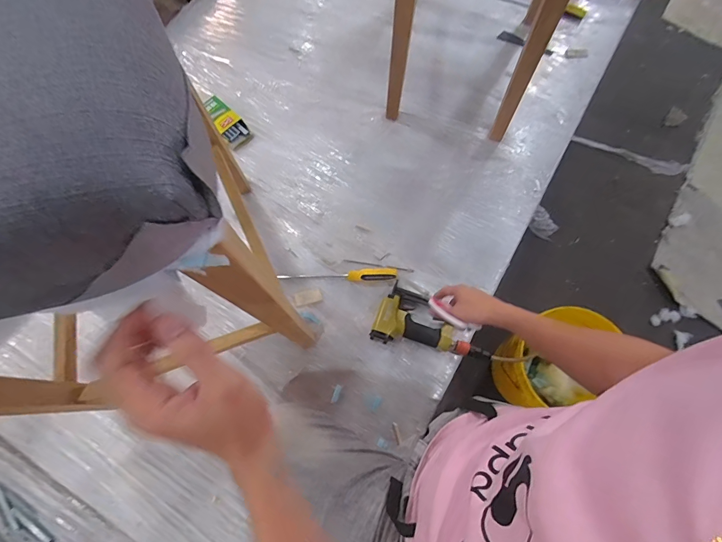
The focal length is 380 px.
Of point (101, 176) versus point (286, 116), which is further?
point (286, 116)

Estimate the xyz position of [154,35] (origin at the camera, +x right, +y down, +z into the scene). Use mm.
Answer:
(-138, -157, 253)

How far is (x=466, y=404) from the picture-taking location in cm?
132.8

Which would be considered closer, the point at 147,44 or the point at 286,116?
the point at 147,44

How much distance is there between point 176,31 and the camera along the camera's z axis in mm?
1094

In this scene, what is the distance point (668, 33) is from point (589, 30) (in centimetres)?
145.6

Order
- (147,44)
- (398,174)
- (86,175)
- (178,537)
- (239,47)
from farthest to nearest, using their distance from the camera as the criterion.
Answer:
(239,47)
(398,174)
(178,537)
(147,44)
(86,175)

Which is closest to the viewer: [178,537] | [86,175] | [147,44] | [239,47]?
[86,175]

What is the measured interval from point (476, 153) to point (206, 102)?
729mm

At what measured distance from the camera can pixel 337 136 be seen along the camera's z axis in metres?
1.00

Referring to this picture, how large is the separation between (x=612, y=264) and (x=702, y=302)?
1.136 feet

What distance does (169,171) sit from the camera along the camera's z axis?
0.21 m

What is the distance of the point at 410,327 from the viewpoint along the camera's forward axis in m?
0.83

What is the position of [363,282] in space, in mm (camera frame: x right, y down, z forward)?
(6, 26, 877)

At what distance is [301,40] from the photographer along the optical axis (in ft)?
3.56

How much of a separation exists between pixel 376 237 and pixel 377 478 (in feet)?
1.70

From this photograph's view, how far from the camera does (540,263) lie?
61.39 inches

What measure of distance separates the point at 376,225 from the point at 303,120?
366 mm

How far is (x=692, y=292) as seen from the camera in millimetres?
1489

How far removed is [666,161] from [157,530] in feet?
7.36

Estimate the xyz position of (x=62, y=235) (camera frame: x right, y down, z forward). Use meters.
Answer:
(-0.154, -0.018, 0.195)

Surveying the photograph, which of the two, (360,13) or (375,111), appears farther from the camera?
(360,13)

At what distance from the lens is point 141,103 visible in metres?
0.21
